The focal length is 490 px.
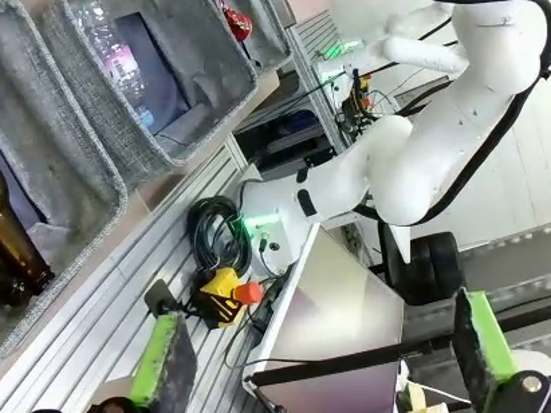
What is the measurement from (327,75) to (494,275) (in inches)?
96.52

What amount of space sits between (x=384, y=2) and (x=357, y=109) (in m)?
1.42

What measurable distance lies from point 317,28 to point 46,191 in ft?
7.01

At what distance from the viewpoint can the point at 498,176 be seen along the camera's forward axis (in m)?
3.56

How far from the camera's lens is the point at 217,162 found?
102.3cm

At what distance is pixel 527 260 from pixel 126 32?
374.8 cm

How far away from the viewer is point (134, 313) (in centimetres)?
67.9

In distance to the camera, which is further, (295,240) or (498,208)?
(498,208)

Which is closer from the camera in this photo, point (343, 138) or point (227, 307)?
point (227, 307)

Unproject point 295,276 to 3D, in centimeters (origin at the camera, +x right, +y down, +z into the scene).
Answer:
(4.2, 15.0, 103.1)

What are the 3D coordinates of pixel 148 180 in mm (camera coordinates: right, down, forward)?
(-125, -25, 467)

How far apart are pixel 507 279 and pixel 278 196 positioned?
123.78 inches

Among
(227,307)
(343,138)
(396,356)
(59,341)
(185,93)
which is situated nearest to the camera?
(59,341)

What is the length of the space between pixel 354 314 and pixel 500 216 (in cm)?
308.6

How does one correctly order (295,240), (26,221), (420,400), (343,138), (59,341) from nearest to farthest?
(26,221), (59,341), (295,240), (420,400), (343,138)

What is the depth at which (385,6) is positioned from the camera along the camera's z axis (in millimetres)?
3245

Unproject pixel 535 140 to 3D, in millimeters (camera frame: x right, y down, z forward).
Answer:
(1980, -496, 3321)

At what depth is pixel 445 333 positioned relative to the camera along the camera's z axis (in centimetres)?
58.8

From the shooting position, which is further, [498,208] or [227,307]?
[498,208]

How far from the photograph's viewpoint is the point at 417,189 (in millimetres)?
829

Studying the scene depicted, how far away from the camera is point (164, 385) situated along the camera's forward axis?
113 millimetres

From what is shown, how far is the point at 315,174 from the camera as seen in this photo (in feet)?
3.19

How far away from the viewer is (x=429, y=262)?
282.7cm
